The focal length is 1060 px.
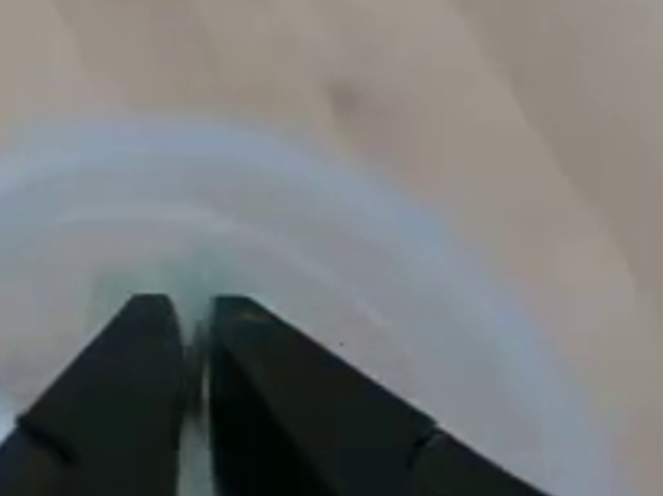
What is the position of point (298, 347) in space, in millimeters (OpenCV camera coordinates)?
(-3, 9, 95)

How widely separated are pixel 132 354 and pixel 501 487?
0.03 meters

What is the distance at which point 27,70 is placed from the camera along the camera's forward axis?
0.632 feet

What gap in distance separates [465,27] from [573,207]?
4.7 centimetres

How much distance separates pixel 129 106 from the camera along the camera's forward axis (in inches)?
7.89

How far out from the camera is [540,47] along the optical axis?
261 millimetres

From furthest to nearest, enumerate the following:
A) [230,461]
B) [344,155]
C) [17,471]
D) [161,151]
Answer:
[344,155] > [161,151] > [230,461] > [17,471]

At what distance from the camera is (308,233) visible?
0.685 ft

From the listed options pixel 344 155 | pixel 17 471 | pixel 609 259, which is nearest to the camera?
pixel 17 471

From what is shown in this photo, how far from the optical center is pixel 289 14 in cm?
22.9

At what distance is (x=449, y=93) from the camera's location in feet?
0.79

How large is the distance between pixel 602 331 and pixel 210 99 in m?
0.09

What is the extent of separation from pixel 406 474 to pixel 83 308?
0.12 metres

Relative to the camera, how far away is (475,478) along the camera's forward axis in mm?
72

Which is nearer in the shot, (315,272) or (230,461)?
(230,461)

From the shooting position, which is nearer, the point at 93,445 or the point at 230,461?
the point at 93,445

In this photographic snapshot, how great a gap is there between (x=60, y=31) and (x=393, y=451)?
148mm

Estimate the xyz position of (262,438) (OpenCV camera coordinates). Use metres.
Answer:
(-0.006, 0.015, 0.085)

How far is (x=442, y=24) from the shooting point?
0.820 feet

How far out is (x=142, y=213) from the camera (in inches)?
7.59

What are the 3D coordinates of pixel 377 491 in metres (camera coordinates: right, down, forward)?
(0.002, 0.015, 0.069)

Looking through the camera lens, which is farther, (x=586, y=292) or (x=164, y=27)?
(x=586, y=292)

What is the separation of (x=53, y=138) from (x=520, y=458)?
0.10m
